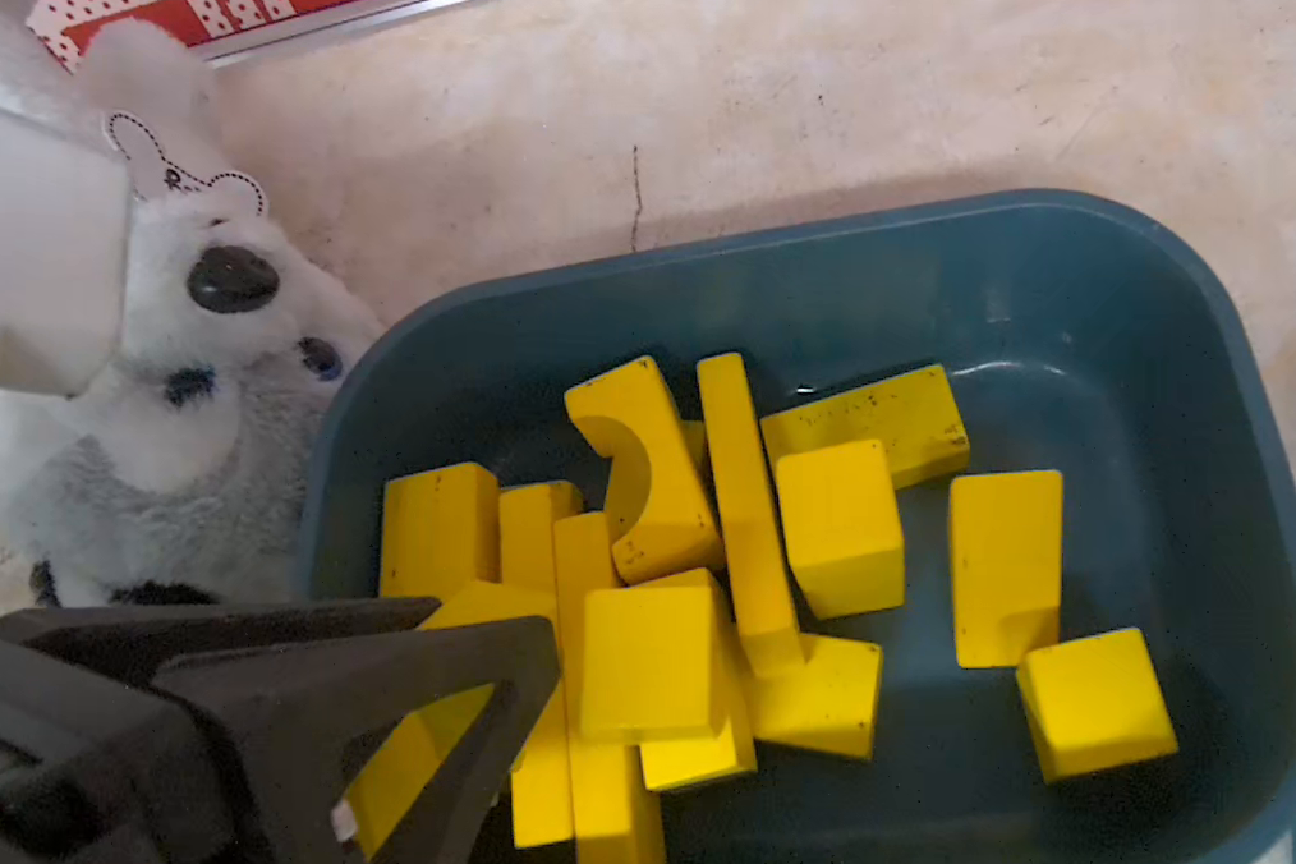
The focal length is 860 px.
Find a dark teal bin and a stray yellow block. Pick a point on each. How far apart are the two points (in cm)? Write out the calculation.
Dark teal bin: pixel (1072, 315), depth ≈ 25.9 cm
Stray yellow block: pixel (1089, 688), depth ≈ 21.8 cm
Offset across the image ≈ 9.7 cm
Depth offset = 25.9 - 21.8 = 4.1 cm
Total distance = √(offset across the image² + depth offset²) = √(9.7² + 4.1²) = 10.5 cm
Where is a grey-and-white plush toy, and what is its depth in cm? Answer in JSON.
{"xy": [136, 479], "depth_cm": 22.5}
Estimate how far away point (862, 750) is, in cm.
23.6
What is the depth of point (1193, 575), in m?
0.24
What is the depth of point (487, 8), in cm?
38.8
